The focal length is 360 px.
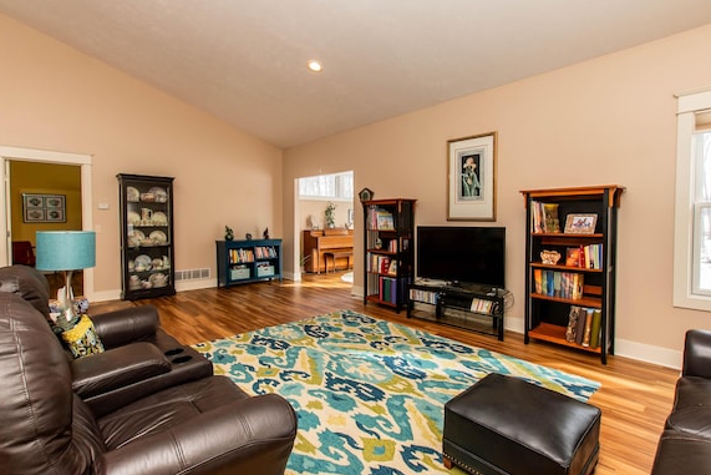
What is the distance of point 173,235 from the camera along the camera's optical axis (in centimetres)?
607

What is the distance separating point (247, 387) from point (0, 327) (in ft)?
6.54

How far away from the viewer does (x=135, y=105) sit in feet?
18.7

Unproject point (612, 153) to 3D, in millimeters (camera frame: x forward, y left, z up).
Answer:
(3211, -2339, 762)

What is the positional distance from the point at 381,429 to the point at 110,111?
5.93 metres

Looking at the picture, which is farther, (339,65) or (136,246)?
(136,246)

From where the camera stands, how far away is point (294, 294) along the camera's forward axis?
595 centimetres

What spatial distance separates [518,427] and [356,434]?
3.13ft

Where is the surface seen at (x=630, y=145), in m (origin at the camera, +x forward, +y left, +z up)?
(3.11, -2.43, 0.81)

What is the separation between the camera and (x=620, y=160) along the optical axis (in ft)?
10.4

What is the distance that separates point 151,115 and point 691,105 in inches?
267

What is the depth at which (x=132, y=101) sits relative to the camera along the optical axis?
224 inches

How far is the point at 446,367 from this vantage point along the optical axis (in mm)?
3051

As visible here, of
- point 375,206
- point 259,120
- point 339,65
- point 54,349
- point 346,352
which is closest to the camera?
point 54,349

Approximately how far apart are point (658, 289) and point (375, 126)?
12.9ft

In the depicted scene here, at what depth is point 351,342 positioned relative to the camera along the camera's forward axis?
3.69m

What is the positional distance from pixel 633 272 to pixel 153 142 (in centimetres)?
666

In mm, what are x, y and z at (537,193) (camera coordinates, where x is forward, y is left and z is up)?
(3392, -1738, 418)

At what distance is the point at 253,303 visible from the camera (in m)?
5.36

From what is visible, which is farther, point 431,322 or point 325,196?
point 325,196

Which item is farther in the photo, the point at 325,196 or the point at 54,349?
the point at 325,196

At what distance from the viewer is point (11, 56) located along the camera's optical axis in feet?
15.6

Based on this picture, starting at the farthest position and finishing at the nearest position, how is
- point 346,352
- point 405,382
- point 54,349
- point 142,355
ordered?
point 346,352 → point 405,382 → point 142,355 → point 54,349
